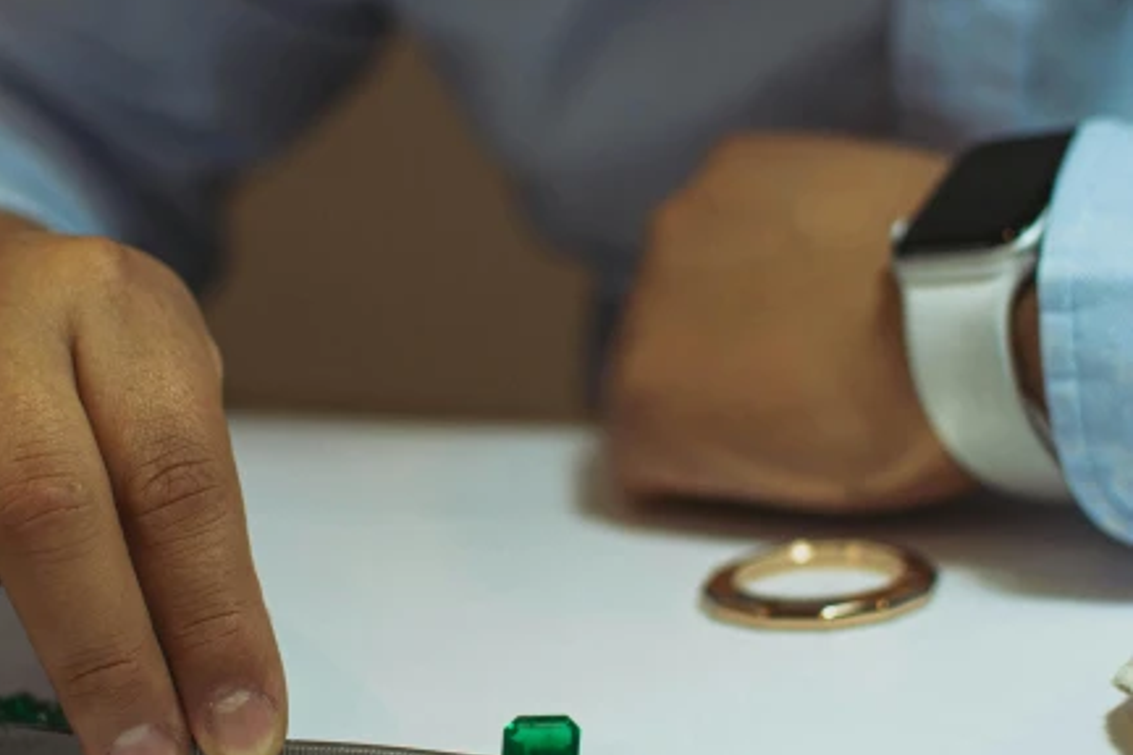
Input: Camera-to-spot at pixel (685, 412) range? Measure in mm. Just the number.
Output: 656
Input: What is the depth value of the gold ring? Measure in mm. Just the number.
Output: 589
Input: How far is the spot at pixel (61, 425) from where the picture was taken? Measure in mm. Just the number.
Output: 535
